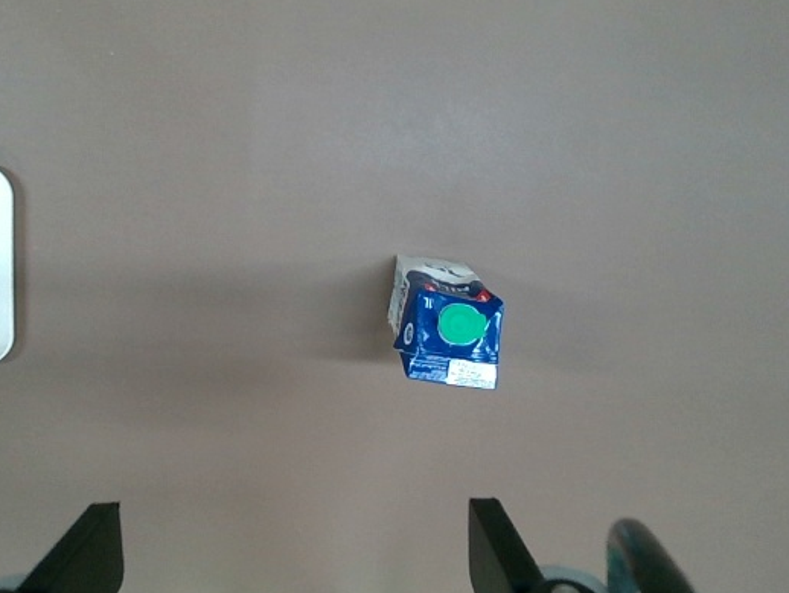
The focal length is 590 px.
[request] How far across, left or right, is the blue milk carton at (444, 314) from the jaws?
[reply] Right 9.8 centimetres.
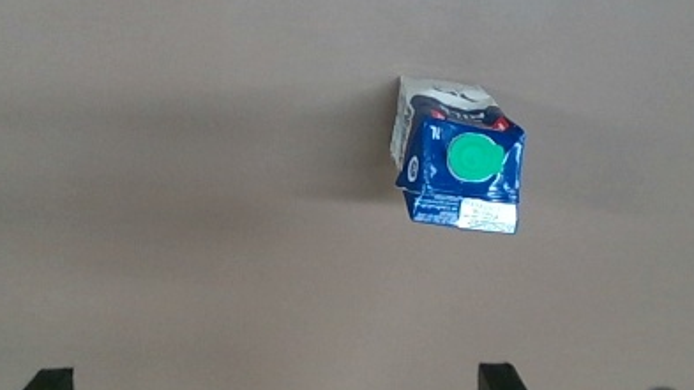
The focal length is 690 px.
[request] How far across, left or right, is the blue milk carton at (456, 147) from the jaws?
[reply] Right 10.1 centimetres.
